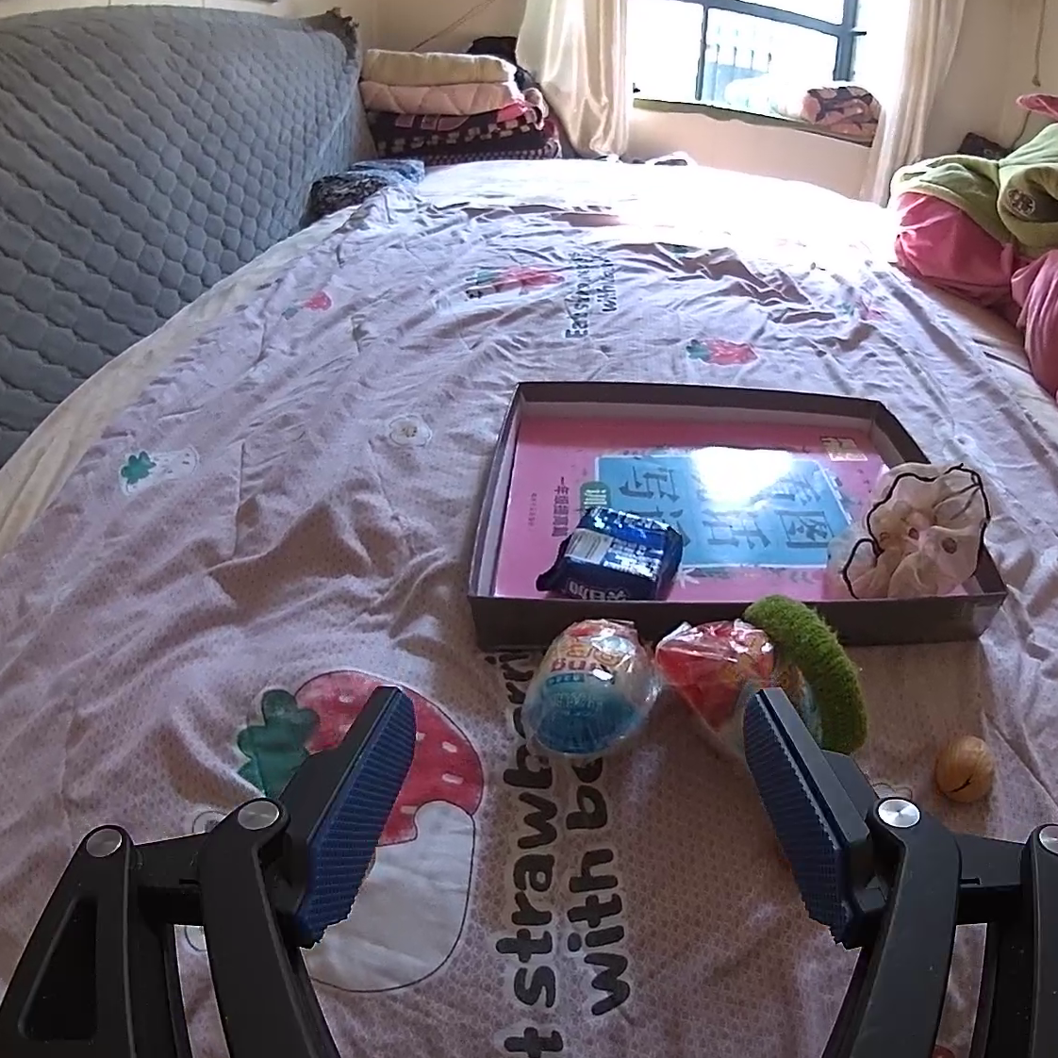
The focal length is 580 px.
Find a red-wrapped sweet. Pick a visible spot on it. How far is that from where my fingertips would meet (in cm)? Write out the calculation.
Where the fingertips would meet: pixel (584, 696), depth ≈ 13.1 cm
Red-wrapped sweet: pixel (711, 680), depth ≈ 22.3 cm
Forward = object depth − fingertip depth = 22.3 − 13.1 = 9.2 cm
Right of the fingertips ≈ 5.0 cm
Down from the fingertips ≈ 1.9 cm
Total distance = √(forward² + right² + down²) = √(9.2² + 5.0² + 1.9²) = 10.6 cm
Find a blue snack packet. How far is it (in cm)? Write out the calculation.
Pixel: (614, 551)
Opposite edges: (560, 545), (674, 574)
Span in the image = √((674 − 560)² + (574 − 545)²) = 118 px
True span ≈ 6.2 cm
Depth = focal length × true span / span in the image = 580 × 6.2 / 118 = 30.5 cm
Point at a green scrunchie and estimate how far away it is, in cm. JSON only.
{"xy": [816, 664], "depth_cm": 21.1}
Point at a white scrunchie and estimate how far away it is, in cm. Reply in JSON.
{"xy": [921, 531], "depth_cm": 29.1}
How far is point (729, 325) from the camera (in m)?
0.594
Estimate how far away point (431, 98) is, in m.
1.403
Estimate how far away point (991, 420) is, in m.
0.494
